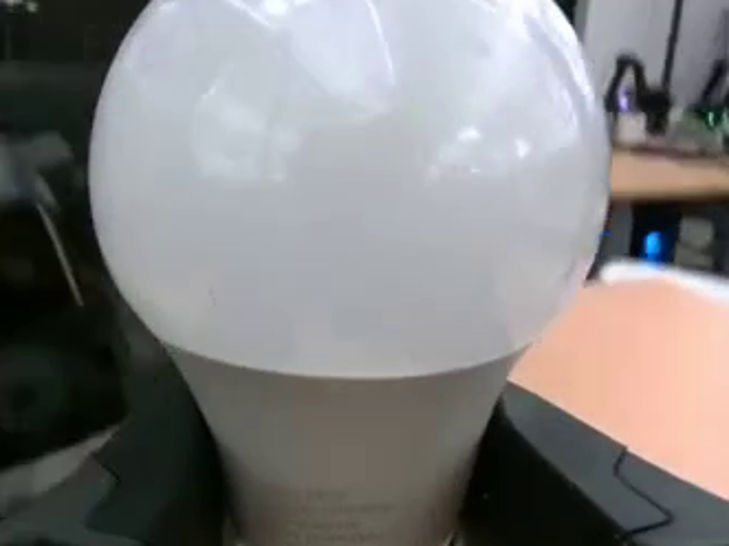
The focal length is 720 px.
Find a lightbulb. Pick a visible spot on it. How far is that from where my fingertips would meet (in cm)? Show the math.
Where the fingertips would meet: at (360, 396), depth ≈ 10.9 cm
Lightbulb: at (351, 146), depth ≈ 6.4 cm
Ahead = object depth - fingertip depth = 6.4 - 10.9 = -4.5 cm
Right of the fingertips ≈ -0.5 cm
Down from the fingertips ≈ -3.0 cm
Distance = √(ahead² + right² + down²) = √((-4.5)² + (-0.5)² + (-3.0)²) = 5.4 cm
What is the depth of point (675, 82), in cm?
362.7
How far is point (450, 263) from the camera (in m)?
0.067
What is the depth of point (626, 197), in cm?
227.8
